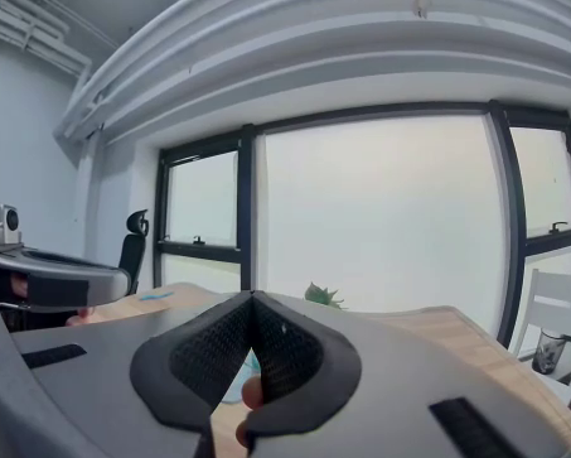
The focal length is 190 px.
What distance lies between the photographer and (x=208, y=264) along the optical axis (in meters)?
1.35

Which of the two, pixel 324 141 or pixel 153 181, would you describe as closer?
pixel 324 141

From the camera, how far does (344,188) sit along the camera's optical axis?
1.12m

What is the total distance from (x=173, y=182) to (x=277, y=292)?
50.56 inches

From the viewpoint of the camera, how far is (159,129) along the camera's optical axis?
1120 millimetres

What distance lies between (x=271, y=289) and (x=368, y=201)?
0.82 metres

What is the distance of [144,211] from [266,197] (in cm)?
84.8

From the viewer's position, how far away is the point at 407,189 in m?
1.02

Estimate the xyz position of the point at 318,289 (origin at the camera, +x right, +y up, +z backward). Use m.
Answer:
(0.105, -0.191, -0.604)

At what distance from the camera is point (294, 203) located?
1211 mm

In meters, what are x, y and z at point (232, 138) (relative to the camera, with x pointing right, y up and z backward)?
(-0.377, 0.665, -1.251)

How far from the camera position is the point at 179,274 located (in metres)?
1.45

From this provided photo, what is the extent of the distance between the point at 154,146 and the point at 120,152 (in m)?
0.38

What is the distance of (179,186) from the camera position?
1457mm

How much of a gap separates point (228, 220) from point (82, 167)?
1702mm

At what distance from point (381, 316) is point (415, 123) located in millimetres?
1092

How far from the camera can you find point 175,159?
1.42 meters

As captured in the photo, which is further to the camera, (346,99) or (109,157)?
(109,157)

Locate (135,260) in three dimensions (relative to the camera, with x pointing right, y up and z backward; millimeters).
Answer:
(-885, -221, -934)

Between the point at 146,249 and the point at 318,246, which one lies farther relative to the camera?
the point at 146,249

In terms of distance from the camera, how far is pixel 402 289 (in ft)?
3.41
